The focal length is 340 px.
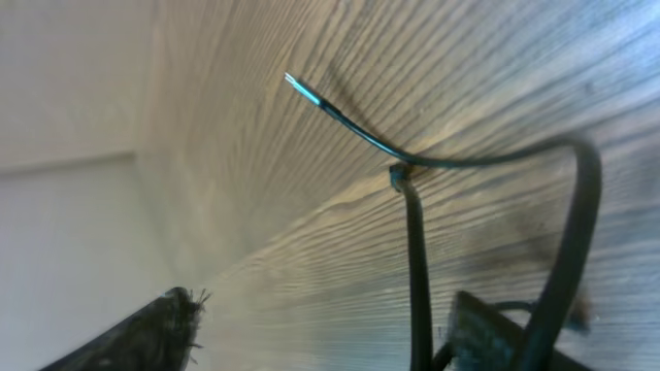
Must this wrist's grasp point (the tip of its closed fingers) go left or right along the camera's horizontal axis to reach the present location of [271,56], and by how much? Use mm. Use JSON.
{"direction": "left", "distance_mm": 48}

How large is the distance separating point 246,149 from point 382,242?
0.642ft

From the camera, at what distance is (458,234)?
199mm

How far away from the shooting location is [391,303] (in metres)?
0.259

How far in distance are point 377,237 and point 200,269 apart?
1.694 ft

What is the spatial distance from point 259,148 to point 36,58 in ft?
1.266

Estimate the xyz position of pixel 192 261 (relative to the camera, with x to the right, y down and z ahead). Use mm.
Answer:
(-278, 160, 687)

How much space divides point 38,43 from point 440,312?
0.588 metres

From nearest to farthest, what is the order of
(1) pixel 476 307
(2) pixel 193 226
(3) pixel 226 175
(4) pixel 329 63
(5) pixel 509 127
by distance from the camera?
(1) pixel 476 307 → (5) pixel 509 127 → (4) pixel 329 63 → (3) pixel 226 175 → (2) pixel 193 226

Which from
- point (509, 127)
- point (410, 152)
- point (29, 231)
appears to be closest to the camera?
point (509, 127)

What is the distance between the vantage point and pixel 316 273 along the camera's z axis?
331mm

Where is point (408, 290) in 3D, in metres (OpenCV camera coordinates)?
(0.059, 0.077, 0.241)

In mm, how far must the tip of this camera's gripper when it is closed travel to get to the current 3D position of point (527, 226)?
125

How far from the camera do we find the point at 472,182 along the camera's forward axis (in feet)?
0.602

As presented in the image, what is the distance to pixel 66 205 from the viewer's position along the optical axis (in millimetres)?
744

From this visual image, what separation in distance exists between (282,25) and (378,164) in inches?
5.56

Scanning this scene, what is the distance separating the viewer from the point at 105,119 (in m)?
0.655

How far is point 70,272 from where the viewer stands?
702mm

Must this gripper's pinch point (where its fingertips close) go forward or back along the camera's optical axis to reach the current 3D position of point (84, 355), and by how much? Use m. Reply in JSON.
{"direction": "back", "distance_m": 0.037}

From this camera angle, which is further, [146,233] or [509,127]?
[146,233]

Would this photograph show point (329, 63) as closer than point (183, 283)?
Yes

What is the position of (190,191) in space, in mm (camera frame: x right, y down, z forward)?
(-234, 13, 572)

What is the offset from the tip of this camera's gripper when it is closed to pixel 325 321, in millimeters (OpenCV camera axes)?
(-2, 106, 247)

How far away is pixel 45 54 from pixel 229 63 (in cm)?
32.0

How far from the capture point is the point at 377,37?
0.204m

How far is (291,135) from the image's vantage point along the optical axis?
0.983 ft

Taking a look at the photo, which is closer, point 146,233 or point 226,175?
point 226,175
